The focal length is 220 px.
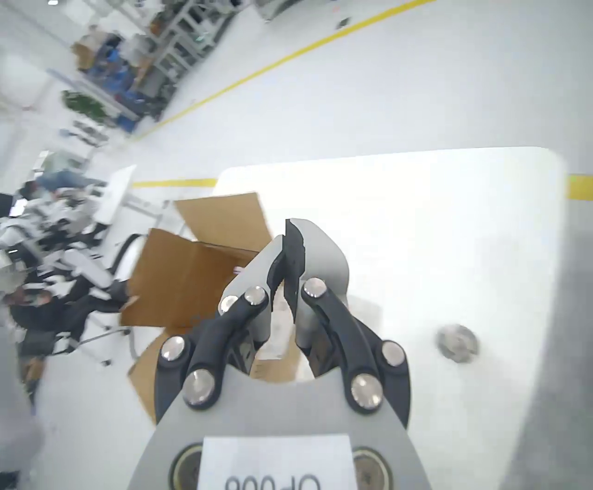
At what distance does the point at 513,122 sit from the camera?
34.71 inches

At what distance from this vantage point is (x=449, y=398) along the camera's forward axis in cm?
31.2

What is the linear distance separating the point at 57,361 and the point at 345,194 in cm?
469.6

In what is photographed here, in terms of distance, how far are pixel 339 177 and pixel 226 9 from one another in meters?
5.24

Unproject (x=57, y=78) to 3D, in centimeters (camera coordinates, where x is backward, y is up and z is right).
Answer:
(-417.4, 341.4, -489.8)

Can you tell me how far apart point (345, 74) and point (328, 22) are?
966 mm

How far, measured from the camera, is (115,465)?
1.58 m

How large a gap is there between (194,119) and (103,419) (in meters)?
3.67

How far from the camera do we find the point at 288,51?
7.602 ft

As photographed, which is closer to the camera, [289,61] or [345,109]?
[345,109]

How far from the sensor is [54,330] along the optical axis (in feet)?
5.73

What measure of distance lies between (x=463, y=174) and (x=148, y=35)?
18.460ft

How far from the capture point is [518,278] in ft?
1.00

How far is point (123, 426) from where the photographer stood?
5.537ft

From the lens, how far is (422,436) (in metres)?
0.32

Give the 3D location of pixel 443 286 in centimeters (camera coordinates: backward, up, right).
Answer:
(-36.4, -8.1, 26.0)

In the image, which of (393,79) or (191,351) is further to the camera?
(393,79)

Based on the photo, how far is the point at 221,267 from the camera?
0.64 metres

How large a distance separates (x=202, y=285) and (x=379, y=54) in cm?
191.6

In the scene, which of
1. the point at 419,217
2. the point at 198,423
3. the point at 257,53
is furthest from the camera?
the point at 257,53

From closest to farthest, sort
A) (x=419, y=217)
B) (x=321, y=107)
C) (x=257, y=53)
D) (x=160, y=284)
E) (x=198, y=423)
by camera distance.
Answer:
(x=198, y=423)
(x=419, y=217)
(x=160, y=284)
(x=321, y=107)
(x=257, y=53)

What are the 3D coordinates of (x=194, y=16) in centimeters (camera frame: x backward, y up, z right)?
(-359.3, 389.1, -165.4)

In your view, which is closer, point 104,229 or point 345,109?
point 345,109
